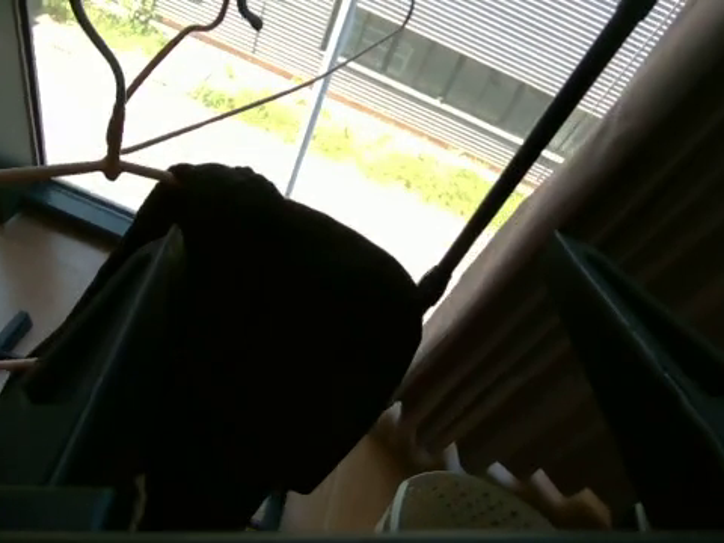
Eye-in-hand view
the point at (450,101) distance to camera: 36.1 in.
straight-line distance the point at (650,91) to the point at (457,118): 14.0 in.
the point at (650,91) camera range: 25.2 in.
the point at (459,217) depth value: 43.0 in.
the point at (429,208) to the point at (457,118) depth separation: 5.9 in.
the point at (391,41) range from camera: 34.0 in.
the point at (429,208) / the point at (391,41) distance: 14.2 in.
